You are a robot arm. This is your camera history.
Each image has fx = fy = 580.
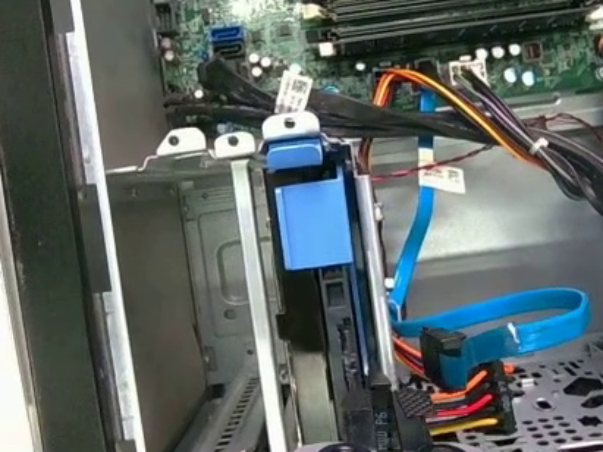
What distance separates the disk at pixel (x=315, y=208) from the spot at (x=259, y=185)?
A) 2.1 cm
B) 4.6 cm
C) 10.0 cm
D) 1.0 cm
A)

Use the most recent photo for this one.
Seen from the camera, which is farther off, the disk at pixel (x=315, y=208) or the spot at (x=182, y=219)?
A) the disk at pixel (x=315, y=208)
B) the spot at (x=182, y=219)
B)

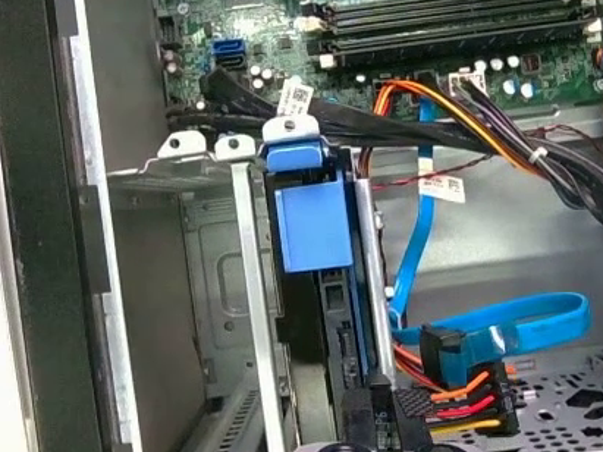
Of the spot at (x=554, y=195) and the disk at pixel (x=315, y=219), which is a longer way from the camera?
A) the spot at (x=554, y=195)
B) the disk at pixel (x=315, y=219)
A)

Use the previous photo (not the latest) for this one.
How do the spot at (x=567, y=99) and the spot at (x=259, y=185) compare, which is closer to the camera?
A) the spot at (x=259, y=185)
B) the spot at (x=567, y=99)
A)

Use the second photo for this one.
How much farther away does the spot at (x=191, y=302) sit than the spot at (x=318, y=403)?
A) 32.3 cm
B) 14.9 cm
B)

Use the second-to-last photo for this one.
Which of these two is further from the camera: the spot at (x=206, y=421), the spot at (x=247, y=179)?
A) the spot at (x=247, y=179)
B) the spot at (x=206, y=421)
B)

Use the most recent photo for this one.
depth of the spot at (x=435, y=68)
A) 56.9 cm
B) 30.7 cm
B)

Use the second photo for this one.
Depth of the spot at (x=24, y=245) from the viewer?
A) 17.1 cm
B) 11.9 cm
A)

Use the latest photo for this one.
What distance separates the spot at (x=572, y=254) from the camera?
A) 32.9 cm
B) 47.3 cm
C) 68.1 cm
A)

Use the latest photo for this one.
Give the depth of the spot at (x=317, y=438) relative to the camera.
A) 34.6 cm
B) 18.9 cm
B)

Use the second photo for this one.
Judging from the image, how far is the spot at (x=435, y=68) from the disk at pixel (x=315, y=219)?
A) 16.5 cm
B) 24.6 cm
A)

